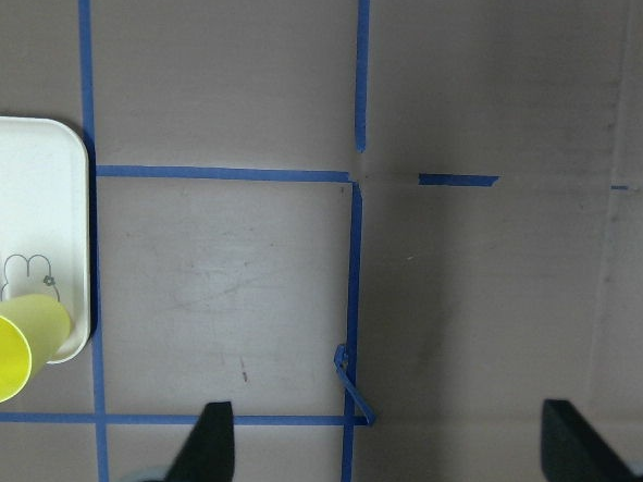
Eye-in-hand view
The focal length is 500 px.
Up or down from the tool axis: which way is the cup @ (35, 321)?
down
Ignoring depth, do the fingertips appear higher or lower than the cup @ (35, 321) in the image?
lower
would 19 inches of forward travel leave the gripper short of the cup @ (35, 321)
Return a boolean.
false
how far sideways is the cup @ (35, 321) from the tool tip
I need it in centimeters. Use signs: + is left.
27.1
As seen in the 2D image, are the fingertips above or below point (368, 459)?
above
